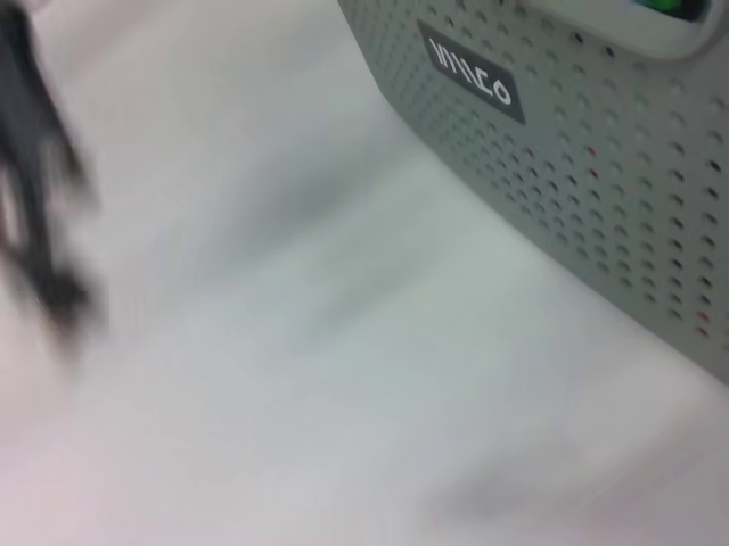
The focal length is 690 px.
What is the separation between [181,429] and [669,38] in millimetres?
270

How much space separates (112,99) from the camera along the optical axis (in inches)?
20.18

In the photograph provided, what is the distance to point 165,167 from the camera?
17.49 inches

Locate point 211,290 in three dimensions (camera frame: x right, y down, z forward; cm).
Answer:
(-8.6, 0.8, 37.1)

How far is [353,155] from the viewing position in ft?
1.27

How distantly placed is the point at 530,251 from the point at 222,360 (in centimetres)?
15.8

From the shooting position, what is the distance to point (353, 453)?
0.949 ft

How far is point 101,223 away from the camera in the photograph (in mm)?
437

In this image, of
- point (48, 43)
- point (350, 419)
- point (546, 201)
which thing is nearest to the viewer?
point (546, 201)

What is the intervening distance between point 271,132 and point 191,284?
0.362 feet

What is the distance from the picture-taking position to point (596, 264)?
0.26m

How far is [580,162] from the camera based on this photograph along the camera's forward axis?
21.3cm

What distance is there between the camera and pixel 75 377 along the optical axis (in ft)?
1.22

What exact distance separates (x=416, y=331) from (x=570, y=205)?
9.9cm

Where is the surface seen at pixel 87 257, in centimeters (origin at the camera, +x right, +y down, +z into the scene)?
(-17.3, -1.2, 42.4)

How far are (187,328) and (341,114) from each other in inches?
6.07

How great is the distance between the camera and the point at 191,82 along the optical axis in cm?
48.7

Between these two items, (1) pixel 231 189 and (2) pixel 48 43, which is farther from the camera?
(2) pixel 48 43

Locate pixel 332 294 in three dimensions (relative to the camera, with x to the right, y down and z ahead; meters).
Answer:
(-0.019, 0.009, 0.340)

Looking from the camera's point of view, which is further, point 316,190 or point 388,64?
point 316,190

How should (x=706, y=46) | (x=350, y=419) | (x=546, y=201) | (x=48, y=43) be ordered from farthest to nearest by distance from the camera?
(x=48, y=43) → (x=350, y=419) → (x=546, y=201) → (x=706, y=46)

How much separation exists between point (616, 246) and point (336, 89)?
24.2cm

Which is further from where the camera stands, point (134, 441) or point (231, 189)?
point (231, 189)
